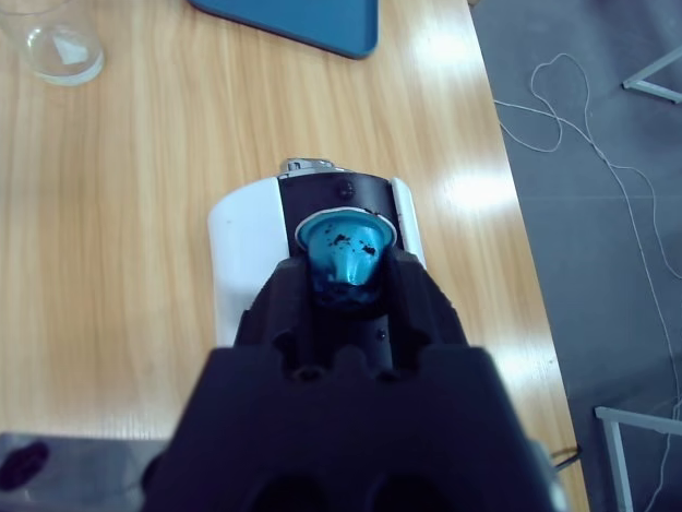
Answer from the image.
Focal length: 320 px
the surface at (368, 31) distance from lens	44.4 cm
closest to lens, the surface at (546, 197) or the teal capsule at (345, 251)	the teal capsule at (345, 251)
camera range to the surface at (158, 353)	28.5 cm
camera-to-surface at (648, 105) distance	218.9 cm
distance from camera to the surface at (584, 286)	157.2 cm
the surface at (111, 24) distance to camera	33.7 cm
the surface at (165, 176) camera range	32.1 cm
